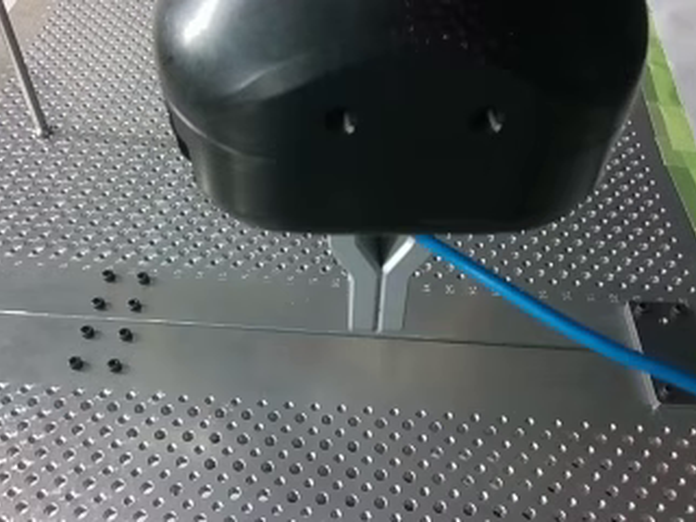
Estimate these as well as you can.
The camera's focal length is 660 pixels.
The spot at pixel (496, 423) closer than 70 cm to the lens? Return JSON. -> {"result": true}
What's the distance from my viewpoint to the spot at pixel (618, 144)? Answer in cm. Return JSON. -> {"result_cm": 72.4}
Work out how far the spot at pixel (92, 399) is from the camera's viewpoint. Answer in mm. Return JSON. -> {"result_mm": 489}
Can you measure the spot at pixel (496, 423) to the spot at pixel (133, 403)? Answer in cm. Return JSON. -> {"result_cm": 27.2}
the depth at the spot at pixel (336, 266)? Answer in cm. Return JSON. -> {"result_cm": 59.2}
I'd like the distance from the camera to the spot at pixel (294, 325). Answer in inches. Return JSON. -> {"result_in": 21.4}
